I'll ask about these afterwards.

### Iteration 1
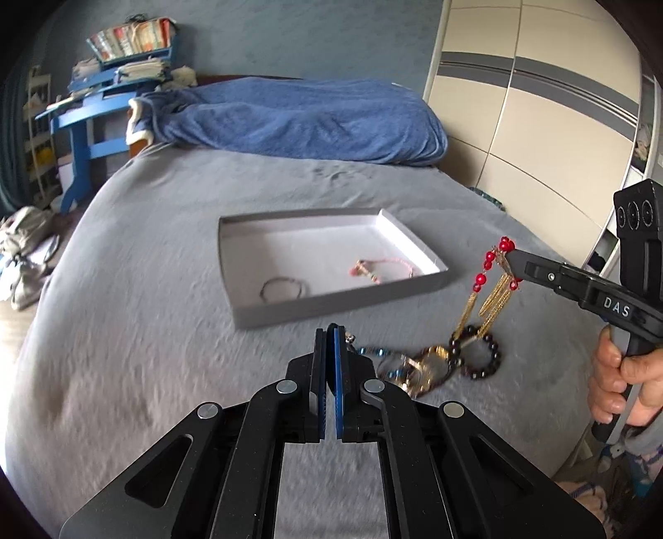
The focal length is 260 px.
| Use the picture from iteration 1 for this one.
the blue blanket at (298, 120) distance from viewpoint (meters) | 0.853 |

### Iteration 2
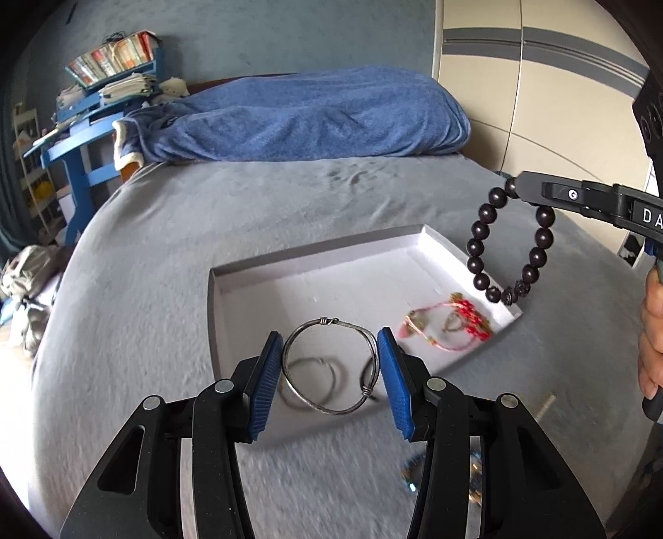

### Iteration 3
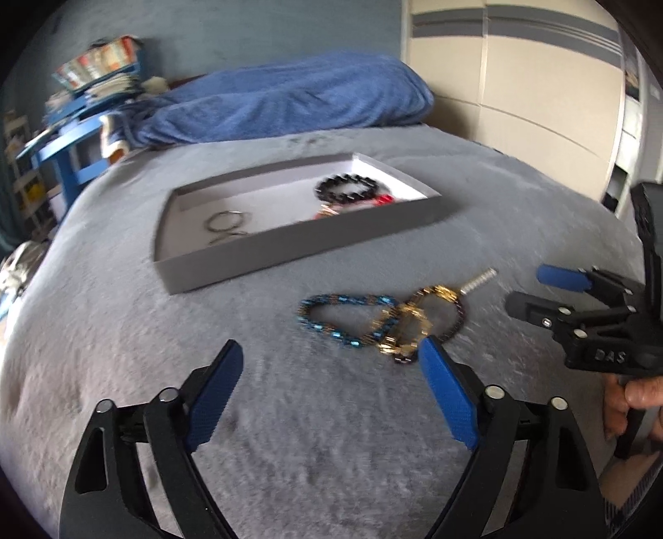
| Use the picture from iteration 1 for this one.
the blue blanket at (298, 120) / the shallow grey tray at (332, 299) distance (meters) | 0.861 |
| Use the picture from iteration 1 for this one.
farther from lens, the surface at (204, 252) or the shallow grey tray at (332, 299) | surface at (204, 252) |
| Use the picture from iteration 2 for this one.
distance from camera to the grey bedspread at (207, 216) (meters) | 0.420 |
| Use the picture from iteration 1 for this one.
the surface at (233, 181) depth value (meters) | 0.550 |
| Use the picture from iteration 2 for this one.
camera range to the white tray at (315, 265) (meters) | 0.304 |
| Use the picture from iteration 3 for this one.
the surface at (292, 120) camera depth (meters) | 0.809 |
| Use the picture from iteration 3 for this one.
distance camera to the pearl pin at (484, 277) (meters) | 0.200 |
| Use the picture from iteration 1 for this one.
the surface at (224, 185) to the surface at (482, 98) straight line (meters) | 1.707 |
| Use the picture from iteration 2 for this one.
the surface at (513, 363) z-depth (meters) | 0.205 |
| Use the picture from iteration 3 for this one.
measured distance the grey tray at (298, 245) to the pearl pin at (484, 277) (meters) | 0.167 |
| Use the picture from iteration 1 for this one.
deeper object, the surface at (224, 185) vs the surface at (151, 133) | surface at (151, 133) |
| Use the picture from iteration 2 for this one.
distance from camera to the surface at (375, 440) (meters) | 0.160 |
